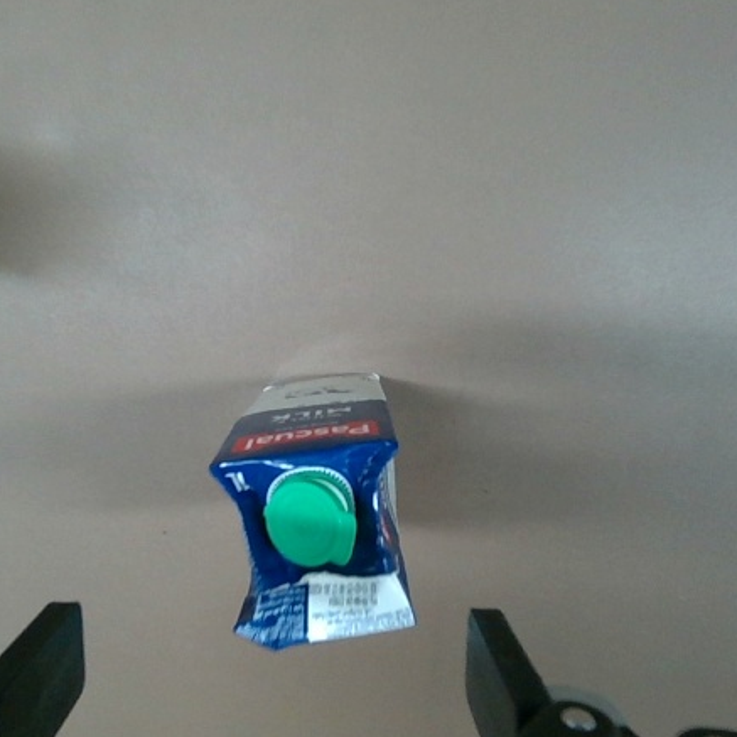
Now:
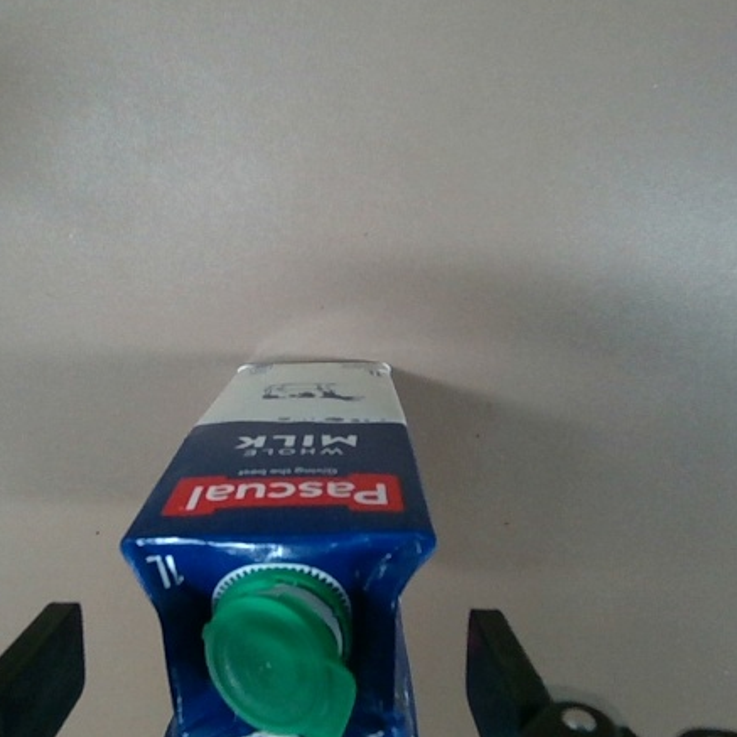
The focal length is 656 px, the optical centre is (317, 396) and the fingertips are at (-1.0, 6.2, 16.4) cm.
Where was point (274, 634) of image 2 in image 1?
[305, 502]
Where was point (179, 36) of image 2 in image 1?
[199, 152]
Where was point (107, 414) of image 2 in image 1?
[165, 435]
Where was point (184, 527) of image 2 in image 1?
[246, 456]
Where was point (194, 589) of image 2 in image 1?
[256, 491]
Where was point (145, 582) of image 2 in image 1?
[226, 489]
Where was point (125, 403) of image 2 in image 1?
[179, 425]
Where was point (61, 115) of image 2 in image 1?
[118, 217]
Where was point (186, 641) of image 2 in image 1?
[252, 524]
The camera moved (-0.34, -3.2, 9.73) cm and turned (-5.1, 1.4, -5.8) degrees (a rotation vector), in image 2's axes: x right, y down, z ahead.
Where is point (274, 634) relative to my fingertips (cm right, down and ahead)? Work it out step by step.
Same point in image 1: (305, 502)
Lens distortion: small
With the camera's turn undone = (305, 502) rotated by (5.1, -1.4, 5.8) degrees = (282, 440)
Disparity in y = 440 - 634 = -194 px
Pixels from centre = 440 - 396 = 44 px
Depth = (focal length · move down - pixels from centre · move ahead) / disparity = (656 · (-3.2) - 44 · 9.73) / (-194) = (-2099.2 - 428.12) / (-194) = -2527.32 / (-194) = 13.0 cm
Right of the camera = (x - centre x) · depth / focal length = (274 - 317) · 13.0 / 656 = -0.9 cm
Down from the camera = (y - centre y) · depth / focal length = (634 - 396) · 13.0 / 656 = 4.7 cm
From the fingertips = (right, down, depth) - fingertips = (-0.9, 4.7, 13.0) - (-1.0, 6.2, 16.4) = (0.1, -1.5, -3.4) cm
Would closing now pinch that exact spot? maybe
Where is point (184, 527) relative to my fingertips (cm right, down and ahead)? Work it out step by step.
Same point in image 1: (246, 456)
Lens distortion: small
With the camera's turn undone = (246, 456) rotated by (5.1, -1.4, 5.8) degrees = (227, 389)
Disparity in y = 389 - 527 = -138 px
Pixels from centre = 389 - 396 = -7 px
Depth = (focal length · move down - pixels from centre · move ahead) / disparity = (656 · (-3.2) - (-7) · 9.73) / (-138) = (-2099.2 - (-68.11)) / (-138) = -2031.09 / (-138) = 14.7 cm
Right of the camera = (x - centre x) · depth / focal length = (184 - 317) · 14.7 / 656 = -3.0 cm
Down from the camera = (y - centre y) · depth / focal length = (527 - 396) · 14.7 / 656 = 2.9 cm
From the fingertips = (right, down, depth) - fingertips = (-3.0, 2.9, 14.7) - (-1.0, 6.2, 16.4) = (-2.0, -3.3, -1.7) cm
Would closing now pinch that exact spot? no
